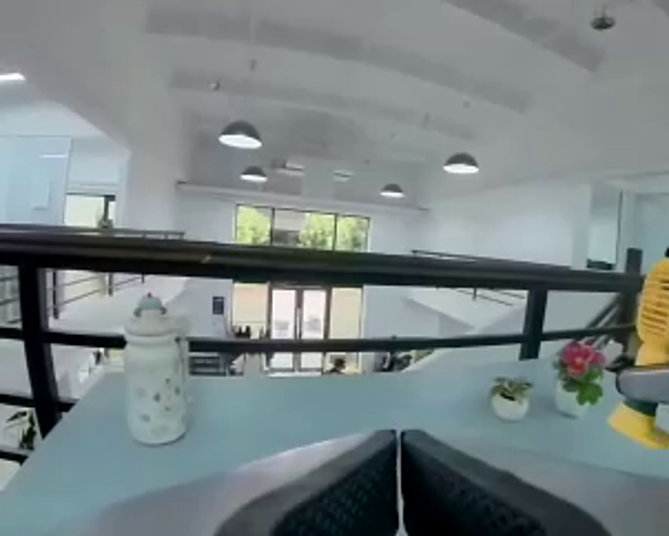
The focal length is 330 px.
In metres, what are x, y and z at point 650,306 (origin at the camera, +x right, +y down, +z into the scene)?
(0.244, 0.031, 0.192)

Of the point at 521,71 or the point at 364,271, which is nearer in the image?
the point at 364,271

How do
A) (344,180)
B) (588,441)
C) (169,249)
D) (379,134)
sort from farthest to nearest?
(344,180) → (379,134) → (169,249) → (588,441)

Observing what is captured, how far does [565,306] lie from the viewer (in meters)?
3.053

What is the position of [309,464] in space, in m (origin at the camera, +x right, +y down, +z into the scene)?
(-0.008, 0.053, 0.083)

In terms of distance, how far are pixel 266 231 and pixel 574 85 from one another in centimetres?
548.0

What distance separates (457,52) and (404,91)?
3.455 ft

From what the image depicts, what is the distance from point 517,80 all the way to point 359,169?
327.0 centimetres

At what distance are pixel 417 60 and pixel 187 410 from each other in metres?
4.641

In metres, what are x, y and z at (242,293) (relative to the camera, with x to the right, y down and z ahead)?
(-1.763, 0.483, 6.426)

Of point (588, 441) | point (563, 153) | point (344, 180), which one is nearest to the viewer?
point (588, 441)

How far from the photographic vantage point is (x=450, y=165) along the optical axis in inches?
170.97

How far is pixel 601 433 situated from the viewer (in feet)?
1.421

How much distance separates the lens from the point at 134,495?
0.313 meters

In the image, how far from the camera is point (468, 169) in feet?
14.009

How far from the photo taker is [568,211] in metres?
3.908

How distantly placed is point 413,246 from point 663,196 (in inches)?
174.00

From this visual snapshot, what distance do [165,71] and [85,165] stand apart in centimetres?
169.4

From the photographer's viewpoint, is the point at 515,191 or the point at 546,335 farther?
the point at 515,191

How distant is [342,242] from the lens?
631.3cm

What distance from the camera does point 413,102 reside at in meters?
4.694

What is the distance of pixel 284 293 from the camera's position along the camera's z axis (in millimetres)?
6490

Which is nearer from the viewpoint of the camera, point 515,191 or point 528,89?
point 528,89
